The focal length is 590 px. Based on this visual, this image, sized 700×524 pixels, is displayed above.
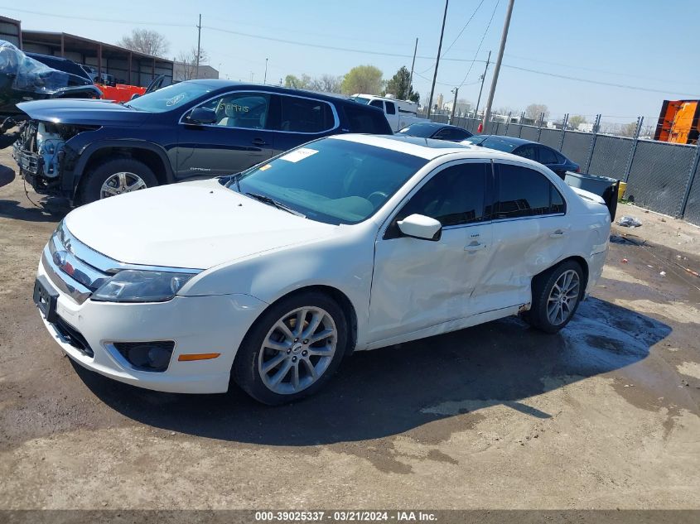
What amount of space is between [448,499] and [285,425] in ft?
3.41

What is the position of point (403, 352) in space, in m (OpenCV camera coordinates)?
(0.44, 0.75, 4.91)

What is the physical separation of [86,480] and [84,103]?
5.73 m

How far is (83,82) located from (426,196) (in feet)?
46.8

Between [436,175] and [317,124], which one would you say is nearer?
[436,175]

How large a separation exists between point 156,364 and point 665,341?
17.4 feet

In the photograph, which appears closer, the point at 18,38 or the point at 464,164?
the point at 464,164

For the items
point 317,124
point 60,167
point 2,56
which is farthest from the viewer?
point 2,56

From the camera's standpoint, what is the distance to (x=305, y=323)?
367cm

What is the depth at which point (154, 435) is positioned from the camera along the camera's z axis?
10.8 feet

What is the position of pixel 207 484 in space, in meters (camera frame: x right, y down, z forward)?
(-0.71, 1.11, 2.93)

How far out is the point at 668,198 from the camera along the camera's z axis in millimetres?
14773

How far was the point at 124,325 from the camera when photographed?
316 cm

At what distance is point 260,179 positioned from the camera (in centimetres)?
476

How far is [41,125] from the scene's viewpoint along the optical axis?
22.1 feet

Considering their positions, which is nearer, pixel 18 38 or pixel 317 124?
pixel 317 124

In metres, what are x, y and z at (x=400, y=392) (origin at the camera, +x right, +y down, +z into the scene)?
(0.36, 0.93, 4.19)

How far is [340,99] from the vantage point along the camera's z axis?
850 centimetres

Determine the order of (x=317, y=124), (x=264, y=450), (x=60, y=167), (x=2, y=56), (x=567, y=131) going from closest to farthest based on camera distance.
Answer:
(x=264, y=450) < (x=60, y=167) < (x=317, y=124) < (x=2, y=56) < (x=567, y=131)

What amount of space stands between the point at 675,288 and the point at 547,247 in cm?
464

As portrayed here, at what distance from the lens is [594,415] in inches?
171

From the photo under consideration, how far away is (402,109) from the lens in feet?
118

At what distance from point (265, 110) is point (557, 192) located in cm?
410
